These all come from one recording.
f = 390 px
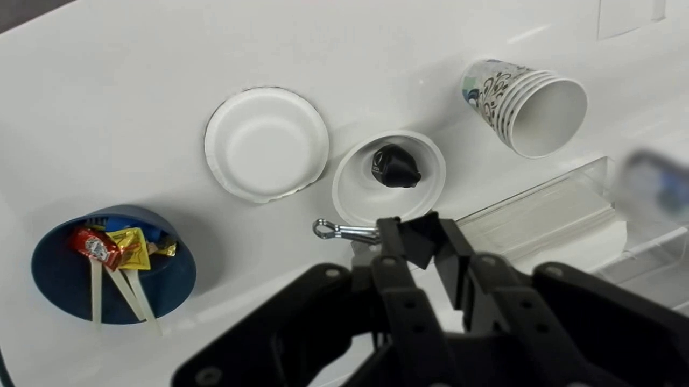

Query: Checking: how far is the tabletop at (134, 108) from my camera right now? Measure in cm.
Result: 44.1
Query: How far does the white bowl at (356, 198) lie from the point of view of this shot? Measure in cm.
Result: 55.4
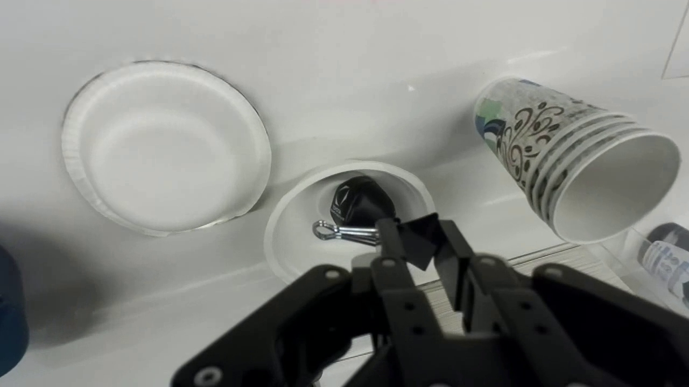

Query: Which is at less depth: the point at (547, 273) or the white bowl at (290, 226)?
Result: point at (547, 273)
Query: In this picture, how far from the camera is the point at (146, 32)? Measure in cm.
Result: 26.8
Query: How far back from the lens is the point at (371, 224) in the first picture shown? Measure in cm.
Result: 56.2
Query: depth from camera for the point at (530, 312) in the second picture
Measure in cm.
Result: 9.5
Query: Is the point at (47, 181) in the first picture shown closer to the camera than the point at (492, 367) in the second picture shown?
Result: no
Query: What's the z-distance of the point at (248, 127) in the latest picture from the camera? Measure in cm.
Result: 30.8
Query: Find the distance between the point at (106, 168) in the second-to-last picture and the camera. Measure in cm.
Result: 47.1
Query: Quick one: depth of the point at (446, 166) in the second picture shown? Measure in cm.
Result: 38.6
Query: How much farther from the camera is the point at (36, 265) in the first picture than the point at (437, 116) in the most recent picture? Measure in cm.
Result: 10.3
